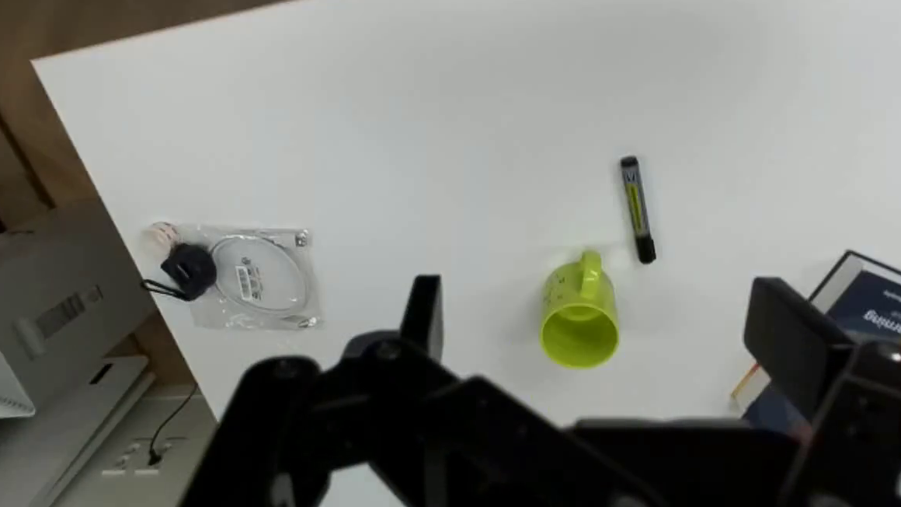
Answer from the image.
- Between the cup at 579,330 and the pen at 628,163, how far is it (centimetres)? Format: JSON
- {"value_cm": 21.3}
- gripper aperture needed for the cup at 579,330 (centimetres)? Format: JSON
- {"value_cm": 7.8}
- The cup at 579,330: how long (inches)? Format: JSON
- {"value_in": 4.9}
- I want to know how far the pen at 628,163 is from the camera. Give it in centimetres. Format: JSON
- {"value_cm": 60.6}
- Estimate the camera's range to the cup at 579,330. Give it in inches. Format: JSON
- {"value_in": 27.1}
